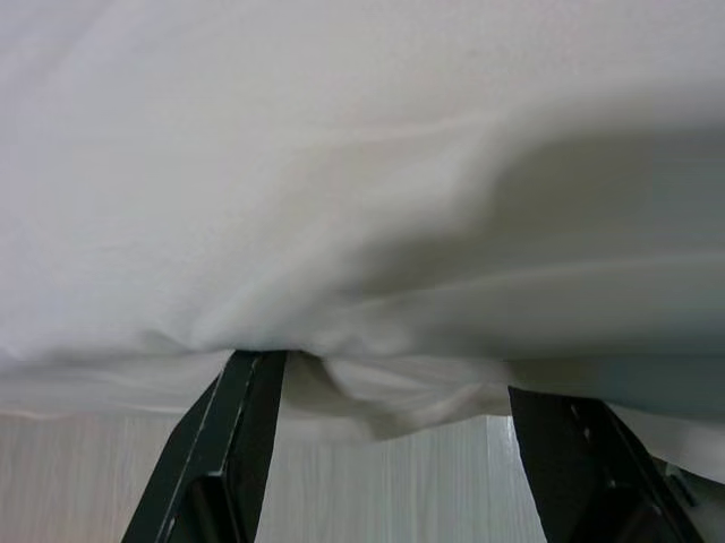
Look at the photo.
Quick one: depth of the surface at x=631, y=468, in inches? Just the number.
2.7

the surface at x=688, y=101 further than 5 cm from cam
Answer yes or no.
Yes.

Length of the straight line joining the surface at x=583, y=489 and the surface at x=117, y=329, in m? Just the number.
0.091

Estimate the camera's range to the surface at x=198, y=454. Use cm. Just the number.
7.0

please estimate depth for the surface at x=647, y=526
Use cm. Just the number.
6.5

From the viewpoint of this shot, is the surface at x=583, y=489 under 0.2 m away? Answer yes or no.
Yes.

